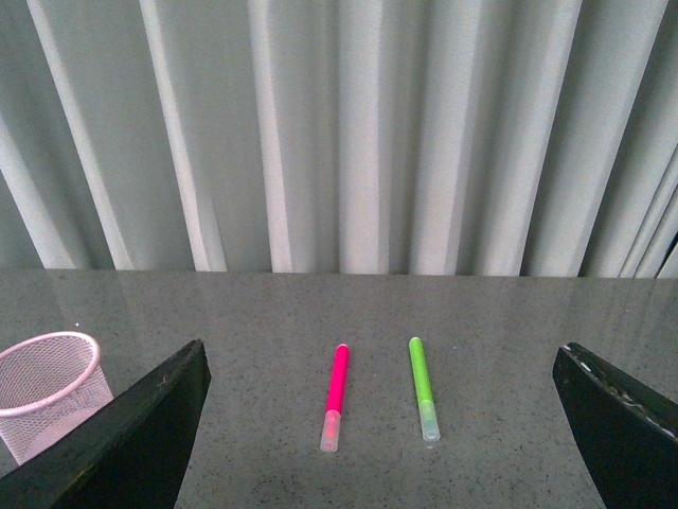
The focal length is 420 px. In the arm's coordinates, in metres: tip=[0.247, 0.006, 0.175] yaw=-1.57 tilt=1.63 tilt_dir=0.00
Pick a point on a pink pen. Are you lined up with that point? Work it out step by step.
Pink pen: at (334, 395)
Spot straight below the gripper: below the picture
Error right in the picture: about -0.020 m
Error up in the picture: about 0.237 m
Picture right, in the arm's axes = (cos(yaw), sin(yaw)) = (cos(-1.57), sin(-1.57)) = (0.001, -1.000)
Picture up, in the arm's axes = (-sin(yaw), cos(yaw)) = (1.000, 0.001)
Move = error right * picture right + error up * picture up = -0.020 * (0.001, -1.000) + 0.237 * (1.000, 0.001) = (0.237, 0.020) m
New position = tip + move = (0.247, 0.006) + (0.237, 0.020) = (0.484, 0.026) m
Length of the move = sqrt(0.237^2 + 0.020^2) = 0.238 m
Lined up (within 0.02 m)? 0.238 >= 0.02, so no
